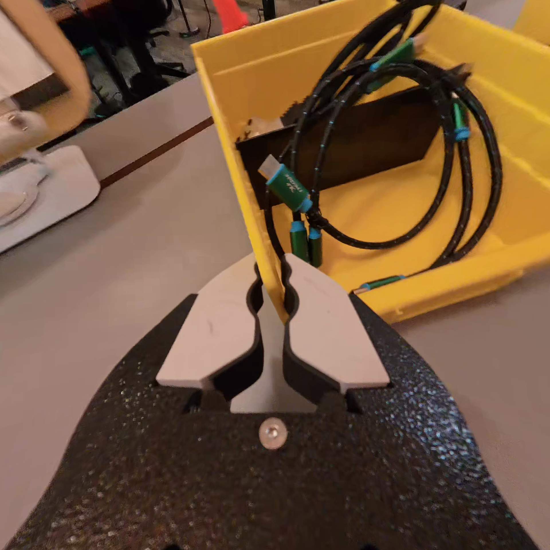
Q1. In terms of depth, which comes first from the camera: the spot at x=422, y=274 or the spot at x=300, y=348?
A1. The spot at x=300, y=348.

Q2. How far apart, point to point, are the spot at x=218, y=139 and the spot at x=335, y=325 (m)?
A2. 0.337 m.

Q3. At what distance from the camera does the spot at x=516, y=453 appear (m)?
A3. 0.135 m.

Q4. In this picture, how far from the camera is the spot at x=152, y=80 (m)?
A4. 1.516 m.

Q5. Need to know how much deeper the spot at x=514, y=442 is than the spot at x=335, y=325. [m]
A5. 0.057 m.

Q6. What's the camera depth reading for the spot at x=218, y=139 (m)?
A6. 0.325 m.

Q7. What is the Euclidean distance between the spot at x=422, y=274 and the spot at x=300, y=348 (m)?
A7. 0.103 m.

Q8. What distance is there between the spot at x=514, y=442 and the spot at x=152, y=80 (m)?
A8. 2.167 m.

